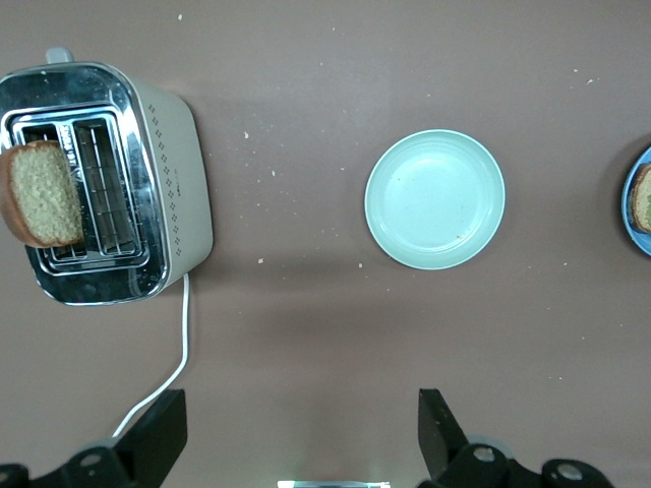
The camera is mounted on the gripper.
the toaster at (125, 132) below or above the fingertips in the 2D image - Above.
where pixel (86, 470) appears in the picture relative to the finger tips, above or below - Below.
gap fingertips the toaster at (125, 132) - 342 millimeters.
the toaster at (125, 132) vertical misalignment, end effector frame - Up 157 millimeters.
